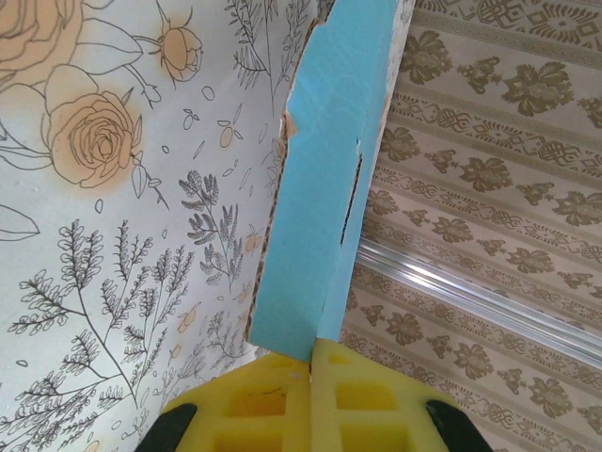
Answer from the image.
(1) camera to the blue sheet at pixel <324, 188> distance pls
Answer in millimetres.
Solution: approximately 90mm
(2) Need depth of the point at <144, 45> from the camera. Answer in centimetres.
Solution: approximately 10.2cm
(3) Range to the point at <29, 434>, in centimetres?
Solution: approximately 12.1cm
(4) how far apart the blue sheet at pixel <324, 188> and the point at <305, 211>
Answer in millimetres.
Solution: approximately 8mm
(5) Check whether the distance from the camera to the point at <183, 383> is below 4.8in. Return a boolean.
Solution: false
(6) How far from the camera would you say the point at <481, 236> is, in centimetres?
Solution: approximately 62.5cm
